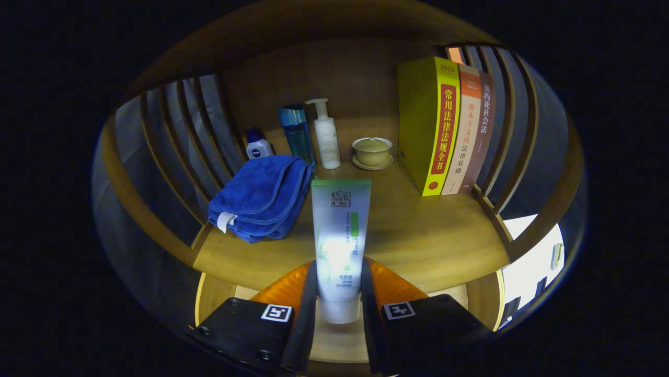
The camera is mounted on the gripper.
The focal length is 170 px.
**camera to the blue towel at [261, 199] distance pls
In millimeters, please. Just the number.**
254

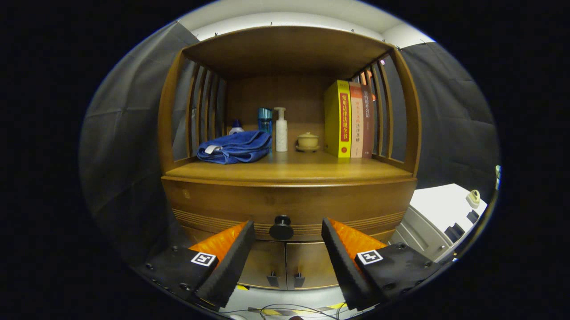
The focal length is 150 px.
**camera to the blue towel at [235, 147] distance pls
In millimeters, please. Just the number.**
348

